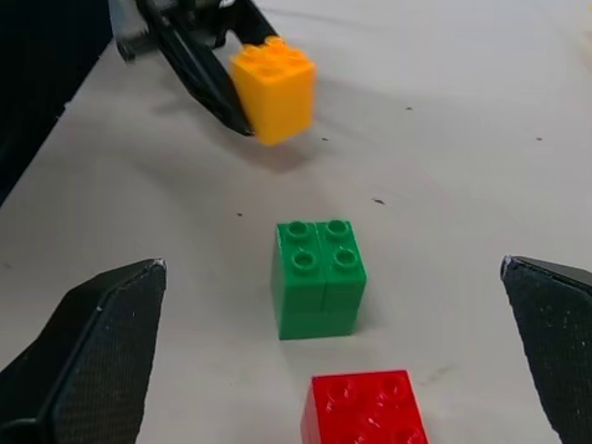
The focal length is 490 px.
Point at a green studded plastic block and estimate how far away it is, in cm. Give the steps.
Location: (346, 275)
Edges: (339, 220), (345, 312)
Size in pixels = √((345 - 339)² + (312 - 220)²) = 92 px
Actual size ≈ 3.6 cm
Distance = focal length · actual size / size in pixels = 490 · 3.6 / 92 = 19.2 cm
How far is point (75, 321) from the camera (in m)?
0.069
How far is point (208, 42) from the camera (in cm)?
28.5
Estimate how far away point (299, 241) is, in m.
0.188
